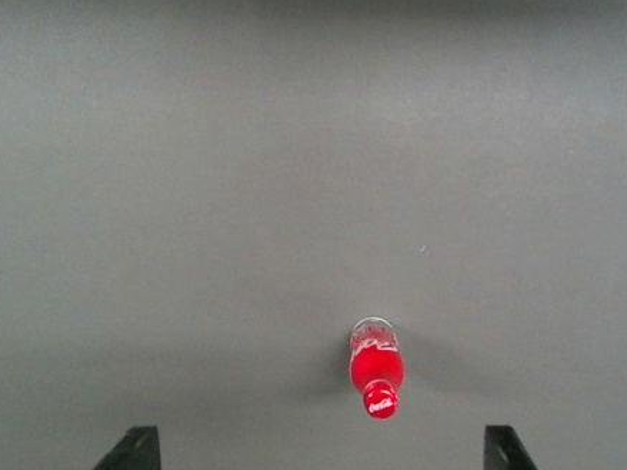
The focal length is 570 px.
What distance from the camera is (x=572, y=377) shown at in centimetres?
62.8

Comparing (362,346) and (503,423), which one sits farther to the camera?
(503,423)

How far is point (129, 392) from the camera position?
66.5 cm

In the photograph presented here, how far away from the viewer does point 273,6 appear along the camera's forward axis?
1.959ft

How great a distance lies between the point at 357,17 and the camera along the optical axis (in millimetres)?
595

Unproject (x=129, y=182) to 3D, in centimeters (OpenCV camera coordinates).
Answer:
(-19.9, -5.7, 63.1)

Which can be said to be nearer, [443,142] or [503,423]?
[443,142]

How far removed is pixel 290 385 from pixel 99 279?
0.243 meters

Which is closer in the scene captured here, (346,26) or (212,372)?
(346,26)

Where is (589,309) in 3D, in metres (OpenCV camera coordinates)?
(0.308, 0.083, 0.615)

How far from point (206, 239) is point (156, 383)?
0.584ft

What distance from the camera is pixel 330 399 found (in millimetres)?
647

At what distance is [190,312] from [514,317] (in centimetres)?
36.4

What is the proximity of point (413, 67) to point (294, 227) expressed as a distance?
21.4cm

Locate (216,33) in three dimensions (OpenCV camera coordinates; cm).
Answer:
(-10.1, -21.0, 60.5)

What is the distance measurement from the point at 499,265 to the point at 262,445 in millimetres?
342

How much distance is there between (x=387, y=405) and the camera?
0.499m

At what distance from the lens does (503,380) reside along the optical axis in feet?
2.078

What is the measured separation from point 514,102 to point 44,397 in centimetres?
62.1

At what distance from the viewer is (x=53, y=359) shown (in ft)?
2.184

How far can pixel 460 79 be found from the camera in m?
0.595
